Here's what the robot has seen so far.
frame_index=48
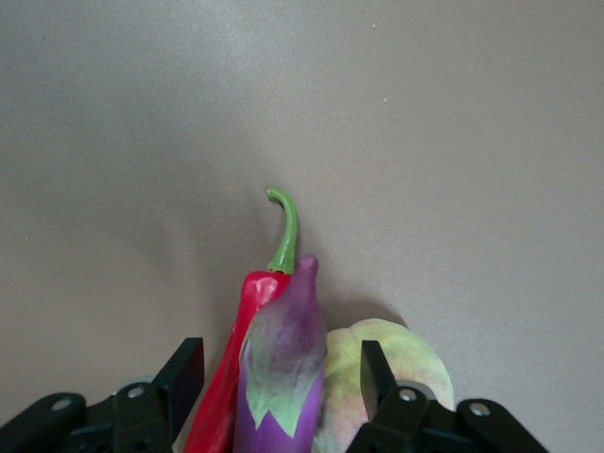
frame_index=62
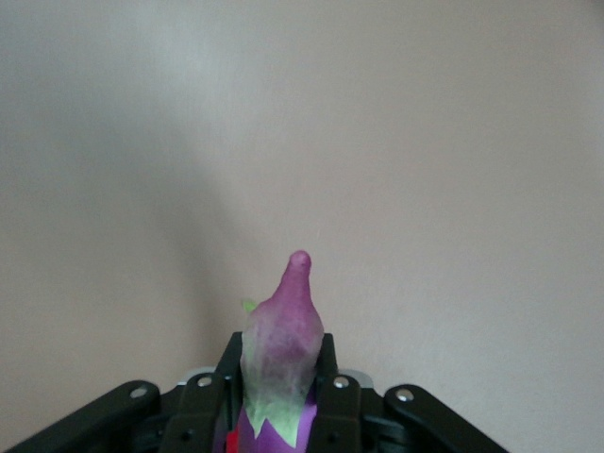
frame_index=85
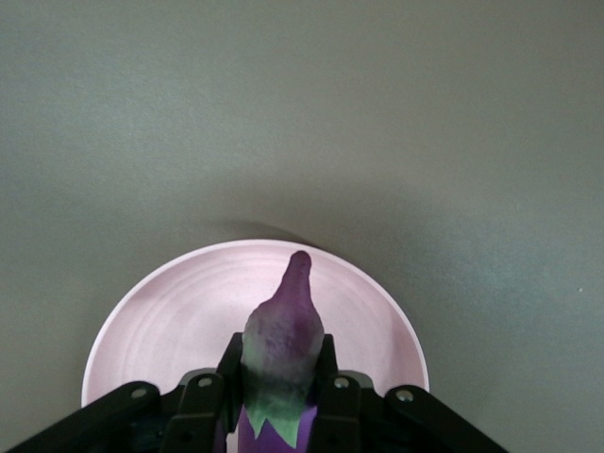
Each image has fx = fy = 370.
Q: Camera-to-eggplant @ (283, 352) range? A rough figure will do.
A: Around 13 centimetres.
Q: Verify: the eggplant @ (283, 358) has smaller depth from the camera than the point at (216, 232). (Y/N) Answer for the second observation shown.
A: Y.
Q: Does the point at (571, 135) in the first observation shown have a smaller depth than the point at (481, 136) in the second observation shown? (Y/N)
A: Y.
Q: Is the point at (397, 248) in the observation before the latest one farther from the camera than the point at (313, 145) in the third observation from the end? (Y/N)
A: Y.
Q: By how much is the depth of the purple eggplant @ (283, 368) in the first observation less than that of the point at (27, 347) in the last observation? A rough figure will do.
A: 9 centimetres.
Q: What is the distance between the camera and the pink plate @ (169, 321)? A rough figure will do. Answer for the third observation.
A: Around 22 centimetres.
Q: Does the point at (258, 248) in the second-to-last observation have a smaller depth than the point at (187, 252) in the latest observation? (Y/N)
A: N.
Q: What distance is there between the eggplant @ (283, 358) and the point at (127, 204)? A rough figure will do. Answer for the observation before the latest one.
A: Around 24 centimetres.
